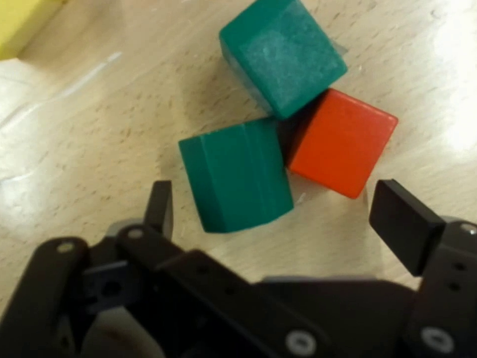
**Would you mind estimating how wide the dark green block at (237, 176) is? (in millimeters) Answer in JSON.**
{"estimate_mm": 41}

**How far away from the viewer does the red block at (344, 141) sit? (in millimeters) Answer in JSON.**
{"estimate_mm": 147}

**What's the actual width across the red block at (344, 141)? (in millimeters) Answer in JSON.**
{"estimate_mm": 32}

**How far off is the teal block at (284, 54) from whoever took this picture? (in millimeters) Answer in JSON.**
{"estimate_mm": 133}

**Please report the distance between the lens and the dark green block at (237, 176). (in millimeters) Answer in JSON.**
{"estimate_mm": 149}

